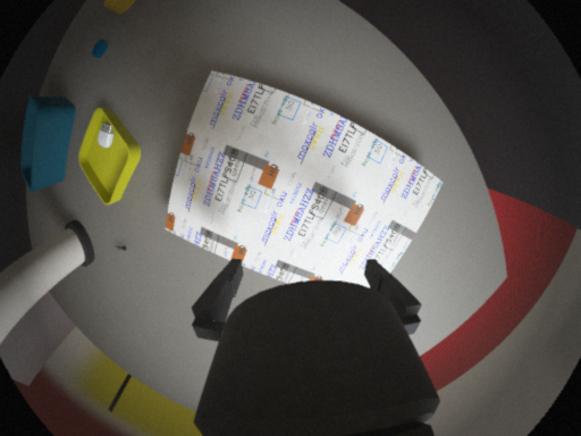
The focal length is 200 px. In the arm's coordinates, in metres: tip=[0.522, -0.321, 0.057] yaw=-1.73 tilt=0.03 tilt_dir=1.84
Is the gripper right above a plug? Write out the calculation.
Plug: pixel (106, 135)
Spot straight below the gripper: (304, 249)
Offset right in the image ≈ -0.239 m
Offset up in the image ≈ 0.126 m
Image right, in the arm's axes = (cos(yaw), sin(yaw)) = (cos(-1.73), sin(-1.73)) = (-0.159, -0.987)
Image up, in the arm's axes = (-sin(yaw), cos(yaw)) = (0.987, -0.159)
Move = offset right × image right + offset up × image up = -0.239 × (-0.159, -0.987) + 0.126 × (0.987, -0.159) = (0.162, 0.216) m
Goal = tip + move = (0.522, -0.321) + (0.162, 0.216) = (0.684, -0.105) m
Distance to move = √(0.162² + 0.216²) = 0.270 m
Lined up (within 0.02 m)? 0.270 ≥ 0.02, so no
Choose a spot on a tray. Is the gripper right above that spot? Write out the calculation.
Tray: pixel (108, 158)
Spot straight below the gripper: (304, 249)
Offset right in the image ≈ -0.251 m
Offset up in the image ≈ 0.098 m
Image right, in the arm's axes = (cos(yaw), sin(yaw)) = (cos(-1.73), sin(-1.73)) = (-0.159, -0.987)
Image up, in the arm's axes = (-sin(yaw), cos(yaw)) = (0.987, -0.159)
Move = offset right × image right + offset up × image up = -0.251 × (-0.159, -0.987) + 0.098 × (0.987, -0.159) = (0.137, 0.232) m
Goal = tip + move = (0.522, -0.321) + (0.137, 0.232) = (0.659, -0.089) m
Distance to move = √(0.137² + 0.232²) = 0.269 m
Lined up (within 0.02 m)? 0.269 ≥ 0.02, so no
